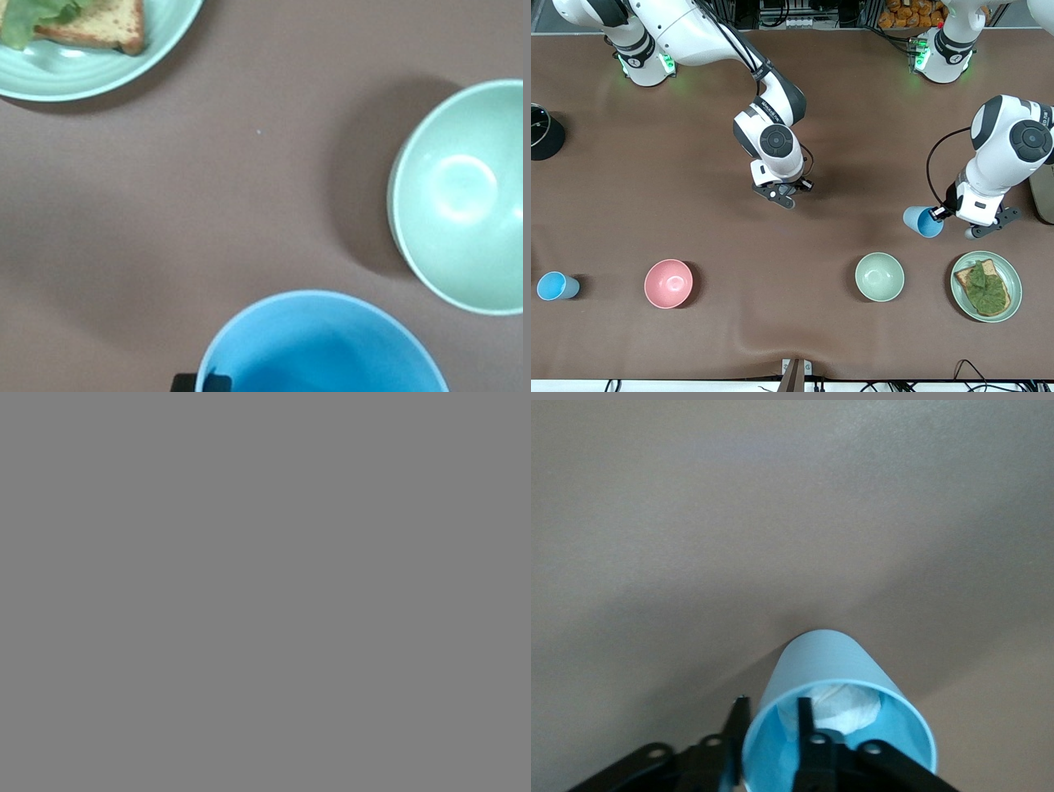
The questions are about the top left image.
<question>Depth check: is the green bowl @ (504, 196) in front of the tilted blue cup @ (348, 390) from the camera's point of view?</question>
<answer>nope</answer>
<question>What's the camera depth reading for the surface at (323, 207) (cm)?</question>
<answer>approx. 34.6cm</answer>
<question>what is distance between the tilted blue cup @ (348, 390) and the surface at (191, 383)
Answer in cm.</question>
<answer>approx. 6.3cm</answer>
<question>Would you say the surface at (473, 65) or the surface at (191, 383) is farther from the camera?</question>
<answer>the surface at (473, 65)</answer>
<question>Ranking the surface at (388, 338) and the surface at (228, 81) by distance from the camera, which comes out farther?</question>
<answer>the surface at (228, 81)</answer>
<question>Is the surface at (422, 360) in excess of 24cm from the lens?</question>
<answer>nope</answer>
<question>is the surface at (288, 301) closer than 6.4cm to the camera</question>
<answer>nope</answer>
